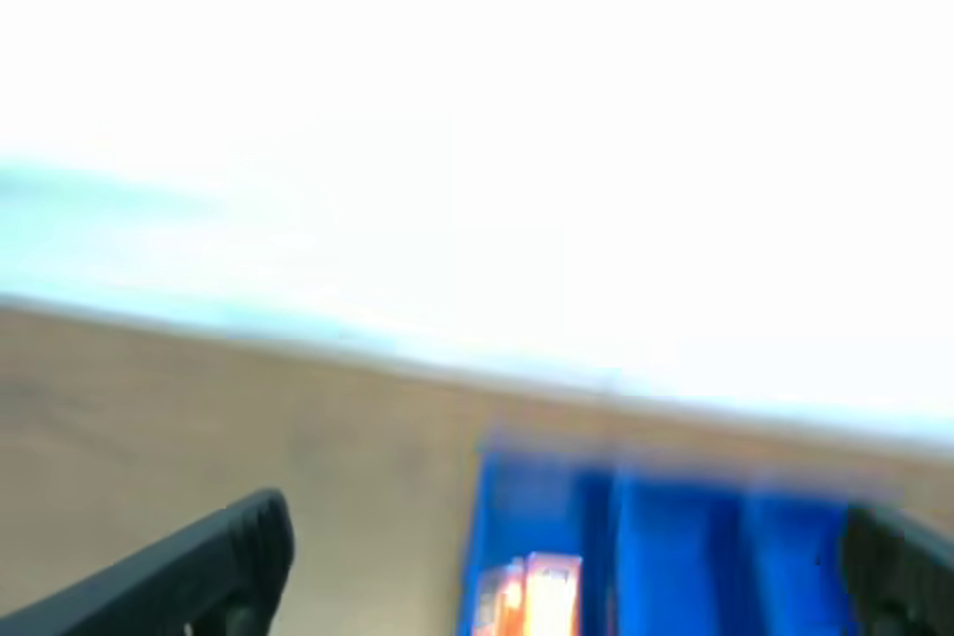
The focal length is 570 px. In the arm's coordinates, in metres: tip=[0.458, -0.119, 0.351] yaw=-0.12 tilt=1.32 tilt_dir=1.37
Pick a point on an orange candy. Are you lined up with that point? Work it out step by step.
Orange candy: at (529, 592)
Going straight down, the gripper lands: below the picture
Error right in the picture ≈ 0.058 m
Error up in the picture ≈ 0.124 m
Picture right, in the arm's axes = (cos(yaw), sin(yaw)) = (cos(-0.12), sin(-0.12)) = (0.993, -0.120)
Picture up, in the arm's axes = (-sin(yaw), cos(yaw)) = (0.120, 0.993)
Move = error right * picture right + error up * picture up = 0.058 * (0.993, -0.120) + 0.124 * (0.120, 0.993) = (0.072, 0.116) m
New position = tip + move = (0.458, -0.119) + (0.072, 0.116) = (0.530, -0.003) m
Distance to move = sqrt(0.072^2 + 0.116^2) = 0.137 m
Lined up (within 0.02 m)? 0.137 >= 0.02, so no
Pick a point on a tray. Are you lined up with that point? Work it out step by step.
Tray: at (681, 541)
Going straight down, the gripper lands: below the picture
Error right in the picture ≈ 0.186 m
Error up in the picture ≈ 0.193 m
Picture right, in the arm's axes = (cos(yaw), sin(yaw)) = (cos(-0.12), sin(-0.12)) = (0.993, -0.120)
Picture up, in the arm's axes = (-sin(yaw), cos(yaw)) = (0.120, 0.993)
Move = error right * picture right + error up * picture up = 0.186 * (0.993, -0.120) + 0.193 * (0.120, 0.993) = (0.208, 0.169) m
New position = tip + move = (0.458, -0.119) + (0.208, 0.169) = (0.666, 0.050) m
Distance to move = sqrt(0.208^2 + 0.169^2) = 0.268 m
Lined up (within 0.02 m)? 0.268 >= 0.02, so no
